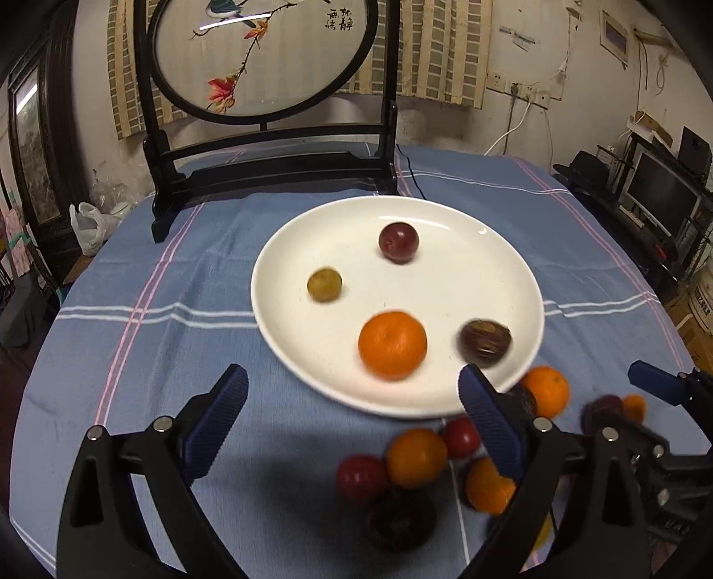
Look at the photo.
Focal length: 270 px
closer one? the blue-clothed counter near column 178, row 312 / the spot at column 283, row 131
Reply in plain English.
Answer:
Of the blue-clothed counter near column 178, row 312 and the spot at column 283, row 131, nearest the camera position is the blue-clothed counter near column 178, row 312.
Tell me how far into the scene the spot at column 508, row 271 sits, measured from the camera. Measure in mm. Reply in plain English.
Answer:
Along the camera's viewing axis, the spot at column 508, row 271 is 246 mm out.
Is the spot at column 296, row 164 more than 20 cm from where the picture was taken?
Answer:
Yes
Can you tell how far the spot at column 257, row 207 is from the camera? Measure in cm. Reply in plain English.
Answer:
The spot at column 257, row 207 sits 35.2 cm from the camera.
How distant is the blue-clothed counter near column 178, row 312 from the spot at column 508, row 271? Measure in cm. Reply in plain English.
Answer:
As the crow flies, the spot at column 508, row 271 to the blue-clothed counter near column 178, row 312 is 32.6 cm.
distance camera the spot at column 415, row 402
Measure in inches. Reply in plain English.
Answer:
The z-distance from the camera to the spot at column 415, row 402 is 6.3 in.
